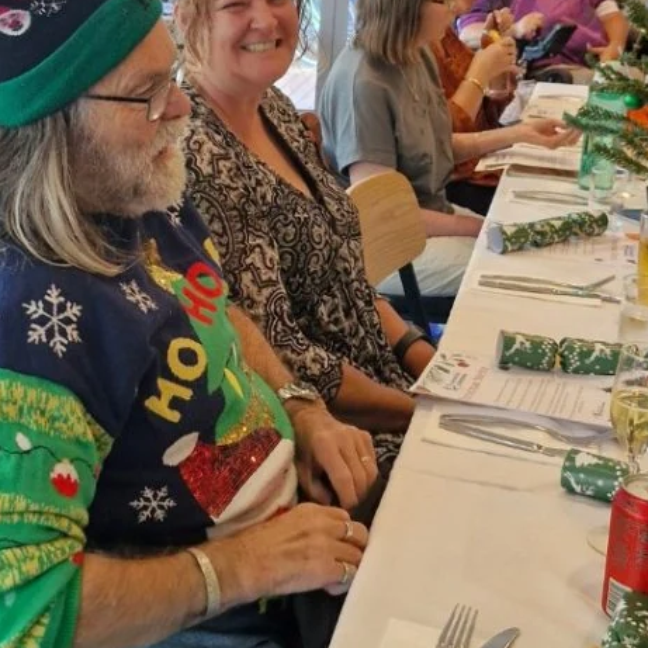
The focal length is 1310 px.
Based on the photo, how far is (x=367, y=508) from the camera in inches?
68.4

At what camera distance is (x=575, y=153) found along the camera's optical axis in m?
3.16

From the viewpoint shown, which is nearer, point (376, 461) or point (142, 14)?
point (142, 14)

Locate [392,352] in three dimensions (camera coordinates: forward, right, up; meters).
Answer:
(2.20, 0.11, -0.05)

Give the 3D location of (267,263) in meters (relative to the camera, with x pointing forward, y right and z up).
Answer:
(1.86, -0.08, 0.09)

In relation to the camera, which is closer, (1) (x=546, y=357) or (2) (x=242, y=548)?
(2) (x=242, y=548)

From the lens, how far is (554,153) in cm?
314

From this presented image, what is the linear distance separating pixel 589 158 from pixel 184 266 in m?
1.48

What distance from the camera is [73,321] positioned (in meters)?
1.13

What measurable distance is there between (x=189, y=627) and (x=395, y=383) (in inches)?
38.4

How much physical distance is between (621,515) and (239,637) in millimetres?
402

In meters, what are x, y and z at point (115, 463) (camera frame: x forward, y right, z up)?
(1.20, -0.19, -0.13)

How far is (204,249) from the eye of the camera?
155 cm

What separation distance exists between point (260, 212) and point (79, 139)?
0.65 m

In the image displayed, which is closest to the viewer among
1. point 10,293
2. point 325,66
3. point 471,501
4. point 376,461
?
point 10,293

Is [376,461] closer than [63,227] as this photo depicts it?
No

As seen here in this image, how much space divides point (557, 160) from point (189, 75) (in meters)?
1.33

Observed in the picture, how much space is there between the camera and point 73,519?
1079 millimetres

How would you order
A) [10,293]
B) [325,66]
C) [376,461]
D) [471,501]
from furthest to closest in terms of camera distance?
[325,66]
[376,461]
[471,501]
[10,293]

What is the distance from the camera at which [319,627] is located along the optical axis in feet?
4.28

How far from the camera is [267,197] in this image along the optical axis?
1.92 meters

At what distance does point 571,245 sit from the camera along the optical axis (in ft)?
7.67

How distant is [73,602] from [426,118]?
2.20 m
